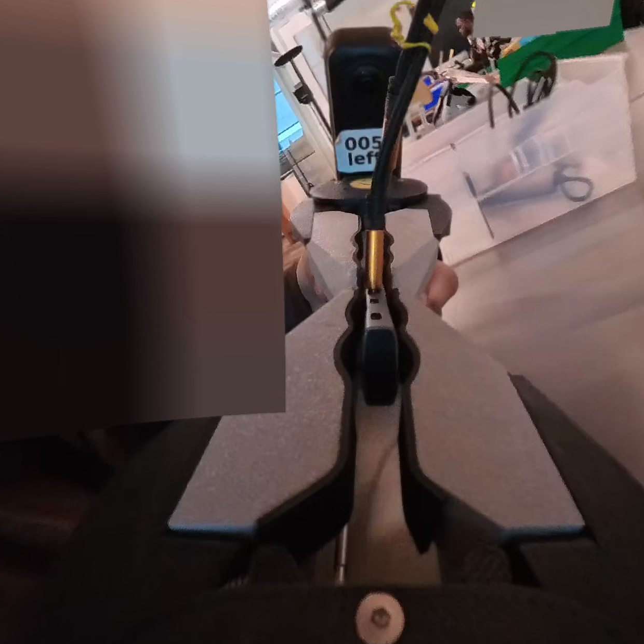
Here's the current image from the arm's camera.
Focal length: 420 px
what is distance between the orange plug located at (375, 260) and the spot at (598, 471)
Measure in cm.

~9.7 cm

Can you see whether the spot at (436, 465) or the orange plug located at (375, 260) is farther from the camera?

I think the orange plug located at (375, 260).

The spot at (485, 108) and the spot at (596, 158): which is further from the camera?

Looks like the spot at (485, 108).

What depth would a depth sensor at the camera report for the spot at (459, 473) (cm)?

It's 6.9 cm away.

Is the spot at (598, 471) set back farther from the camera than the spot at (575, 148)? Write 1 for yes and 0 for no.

0

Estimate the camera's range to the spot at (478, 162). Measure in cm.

I'd say 35.9 cm.

